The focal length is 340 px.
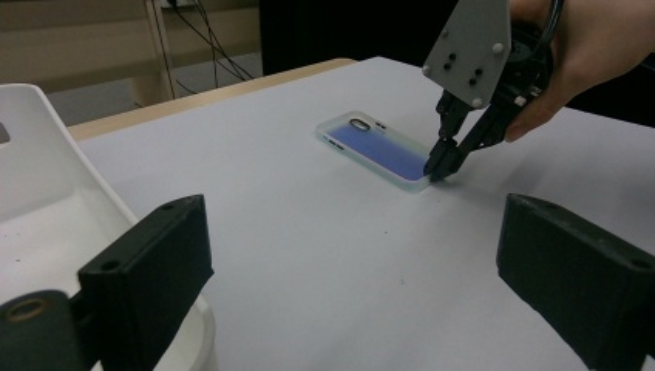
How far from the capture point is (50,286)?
0.21m

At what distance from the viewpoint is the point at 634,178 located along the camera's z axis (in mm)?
355

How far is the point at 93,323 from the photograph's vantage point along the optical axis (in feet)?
0.19

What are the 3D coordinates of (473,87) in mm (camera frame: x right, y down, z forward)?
(99, -65, 222)

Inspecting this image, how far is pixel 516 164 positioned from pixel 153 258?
38.9 centimetres

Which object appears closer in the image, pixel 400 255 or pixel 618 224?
pixel 400 255

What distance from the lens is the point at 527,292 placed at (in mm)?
84

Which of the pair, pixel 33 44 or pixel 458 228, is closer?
pixel 458 228

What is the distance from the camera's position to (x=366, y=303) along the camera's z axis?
0.21m

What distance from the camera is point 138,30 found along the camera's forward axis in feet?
4.80

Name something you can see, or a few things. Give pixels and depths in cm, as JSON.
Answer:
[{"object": "phone case", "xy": [374, 146], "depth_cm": 37.8}]

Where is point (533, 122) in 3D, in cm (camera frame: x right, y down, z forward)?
(15.8, -4.7, 25.2)

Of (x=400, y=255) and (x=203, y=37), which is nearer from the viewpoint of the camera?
(x=400, y=255)

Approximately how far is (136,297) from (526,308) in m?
0.23

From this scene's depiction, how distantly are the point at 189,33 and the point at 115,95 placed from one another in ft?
2.99

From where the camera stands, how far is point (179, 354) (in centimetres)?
17.6

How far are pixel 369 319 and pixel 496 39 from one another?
0.19 metres

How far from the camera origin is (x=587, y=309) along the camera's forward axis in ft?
0.22
